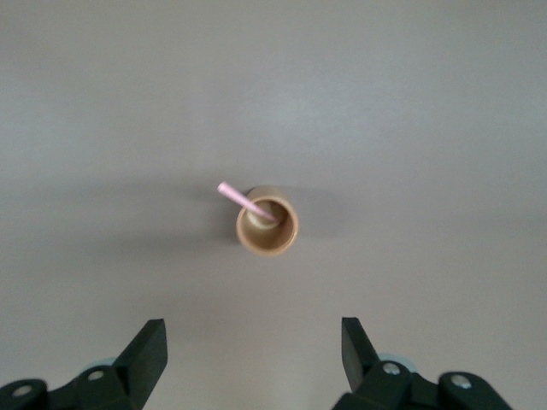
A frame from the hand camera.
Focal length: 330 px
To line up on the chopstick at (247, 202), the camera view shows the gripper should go up.
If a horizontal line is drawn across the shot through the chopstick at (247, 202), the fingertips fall below it.
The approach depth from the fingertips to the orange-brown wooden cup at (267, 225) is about 38 cm.
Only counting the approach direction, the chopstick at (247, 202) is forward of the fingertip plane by 25 cm.
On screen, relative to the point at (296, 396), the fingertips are higher.
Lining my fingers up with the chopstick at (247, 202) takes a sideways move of 2 cm to the left.
